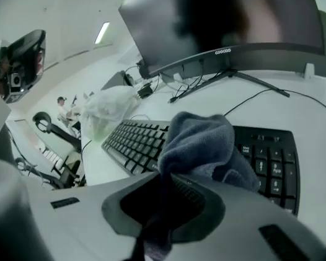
The image puts the bunched cloth at pixel [200, 146] at a depth of 0.102 meters.
Comparing the keyboard at pixel [136, 141] and point [96, 63], the smaller distance from the camera belongs to the keyboard at pixel [136, 141].
From the viewpoint, point [113, 49] is farther than point [132, 152] by approximately 3.144 meters.
Of point [134, 172] and point [151, 38], the lower depth value goes to point [134, 172].
The estimated depth of point [137, 149] from the camera is 0.188 meters.
Measured in 3D, the distance from the keyboard at pixel [136, 141] to the bunched cloth at pixel [200, 146] is 0.150 meters.
The straight-line distance between point [113, 49] and point [96, 63] is 1.150 meters.
Point [159, 146] is at a depth of 0.168 meters.
